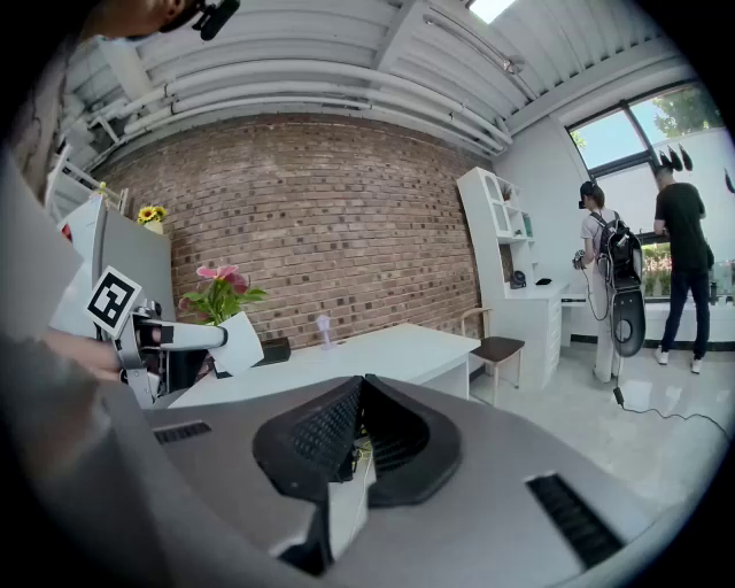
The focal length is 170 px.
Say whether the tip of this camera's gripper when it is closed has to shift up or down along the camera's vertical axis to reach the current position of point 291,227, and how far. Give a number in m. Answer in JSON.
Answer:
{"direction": "up", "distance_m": 0.441}

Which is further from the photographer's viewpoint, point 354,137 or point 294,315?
point 354,137

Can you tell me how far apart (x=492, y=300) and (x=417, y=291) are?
2.431 ft

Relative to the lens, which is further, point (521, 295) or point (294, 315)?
point (521, 295)

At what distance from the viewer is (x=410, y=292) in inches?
49.62

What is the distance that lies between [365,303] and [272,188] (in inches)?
38.39

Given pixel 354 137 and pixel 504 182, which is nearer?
pixel 354 137

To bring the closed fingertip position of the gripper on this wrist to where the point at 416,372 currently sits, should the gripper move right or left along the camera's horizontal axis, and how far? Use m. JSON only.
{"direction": "right", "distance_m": 0.167}

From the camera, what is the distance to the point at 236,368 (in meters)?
0.180

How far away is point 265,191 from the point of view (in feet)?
3.039

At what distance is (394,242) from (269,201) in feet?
2.923

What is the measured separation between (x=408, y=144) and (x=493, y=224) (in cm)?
108.4

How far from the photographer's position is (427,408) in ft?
0.214

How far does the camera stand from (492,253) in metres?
1.294

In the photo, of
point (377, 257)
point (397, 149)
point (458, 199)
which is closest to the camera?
point (377, 257)

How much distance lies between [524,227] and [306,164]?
85.81 inches

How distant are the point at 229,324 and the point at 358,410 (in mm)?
190

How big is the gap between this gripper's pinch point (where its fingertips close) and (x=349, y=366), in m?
0.628

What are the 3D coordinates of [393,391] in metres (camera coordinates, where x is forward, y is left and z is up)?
(0.083, -0.012, -0.052)

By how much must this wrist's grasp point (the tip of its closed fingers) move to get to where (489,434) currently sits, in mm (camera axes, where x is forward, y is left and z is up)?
(-64, -49, 3)

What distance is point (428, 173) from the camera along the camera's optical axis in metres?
1.404

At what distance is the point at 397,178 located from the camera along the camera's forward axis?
1275mm

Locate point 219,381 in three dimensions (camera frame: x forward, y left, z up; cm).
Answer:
(57.8, 66.6, -40.6)

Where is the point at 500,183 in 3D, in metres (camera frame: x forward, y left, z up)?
(1.384, -1.362, 1.125)

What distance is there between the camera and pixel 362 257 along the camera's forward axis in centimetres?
113.9

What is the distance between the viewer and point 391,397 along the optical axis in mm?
76

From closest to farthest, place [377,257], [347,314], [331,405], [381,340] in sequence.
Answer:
[331,405] < [381,340] < [347,314] < [377,257]
